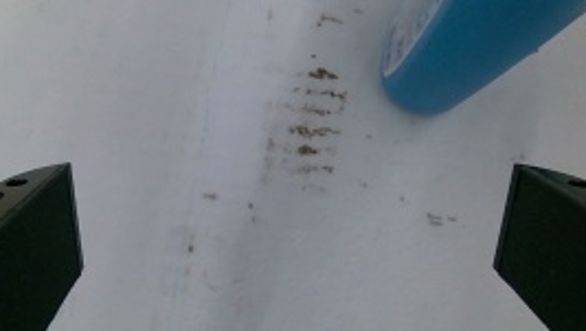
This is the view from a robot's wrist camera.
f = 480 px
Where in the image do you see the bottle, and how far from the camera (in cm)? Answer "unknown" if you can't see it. (483, 12), 16.4cm
